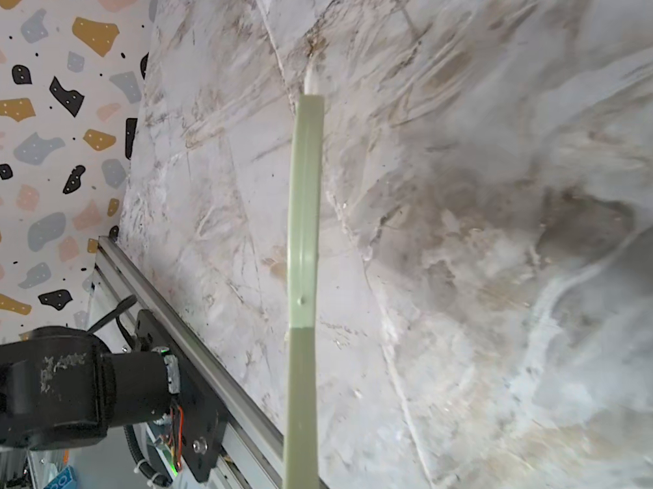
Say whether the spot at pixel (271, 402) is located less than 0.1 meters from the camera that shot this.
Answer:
no
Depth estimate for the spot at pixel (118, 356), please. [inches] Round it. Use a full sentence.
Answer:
Seen from the camera, the spot at pixel (118, 356) lies at a depth of 15 inches.
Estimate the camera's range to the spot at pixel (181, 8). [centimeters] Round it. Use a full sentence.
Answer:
In this image, the depth of the spot at pixel (181, 8) is roughly 49 centimeters.
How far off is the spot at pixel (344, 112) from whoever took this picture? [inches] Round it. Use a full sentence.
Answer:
The estimated depth of the spot at pixel (344, 112) from the camera is 11 inches.
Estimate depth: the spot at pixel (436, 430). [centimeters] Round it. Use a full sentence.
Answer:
The camera is separated from the spot at pixel (436, 430) by 22 centimeters.
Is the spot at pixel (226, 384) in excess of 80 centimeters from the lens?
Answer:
no
